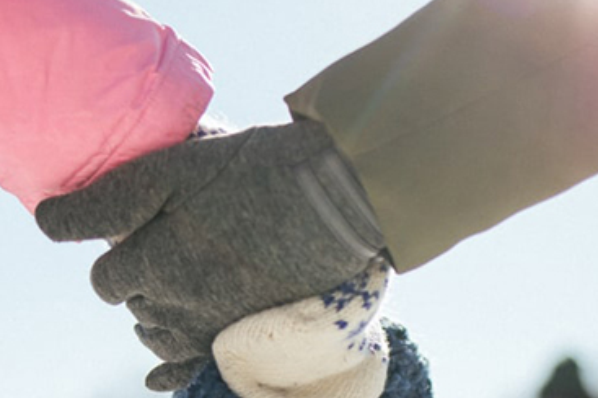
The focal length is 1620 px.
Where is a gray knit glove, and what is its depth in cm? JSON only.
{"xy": [219, 235], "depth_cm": 72.0}
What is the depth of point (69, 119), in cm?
74.6
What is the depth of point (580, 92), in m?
0.72
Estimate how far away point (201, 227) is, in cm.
72.2
